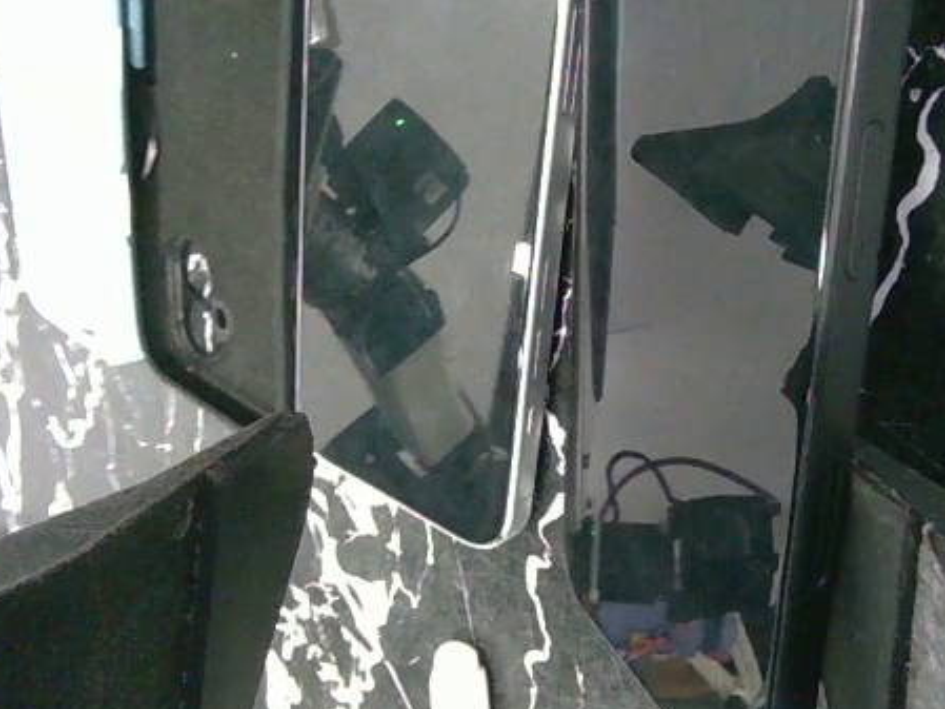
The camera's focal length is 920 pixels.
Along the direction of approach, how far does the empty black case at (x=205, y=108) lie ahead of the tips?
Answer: 11.4 centimetres.
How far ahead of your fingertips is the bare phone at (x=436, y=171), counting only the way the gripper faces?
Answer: 6.0 centimetres.
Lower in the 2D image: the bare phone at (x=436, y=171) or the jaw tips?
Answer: The jaw tips.
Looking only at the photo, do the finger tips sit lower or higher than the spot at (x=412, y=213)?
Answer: Lower.
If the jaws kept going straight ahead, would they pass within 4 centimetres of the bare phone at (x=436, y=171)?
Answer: Yes.
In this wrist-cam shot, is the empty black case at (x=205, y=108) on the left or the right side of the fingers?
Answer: Left.
